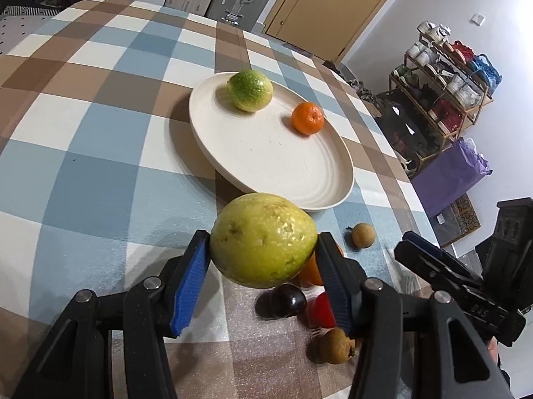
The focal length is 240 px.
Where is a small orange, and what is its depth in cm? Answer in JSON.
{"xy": [307, 118], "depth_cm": 29.1}
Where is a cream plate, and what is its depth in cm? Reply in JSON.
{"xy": [270, 158], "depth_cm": 25.1}
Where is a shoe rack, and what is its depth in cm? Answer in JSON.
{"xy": [444, 91], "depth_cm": 112.5}
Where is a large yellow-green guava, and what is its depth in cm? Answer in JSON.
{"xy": [264, 239], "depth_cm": 9.8}
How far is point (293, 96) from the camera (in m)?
0.324
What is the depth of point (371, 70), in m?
2.039
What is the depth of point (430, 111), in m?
1.238
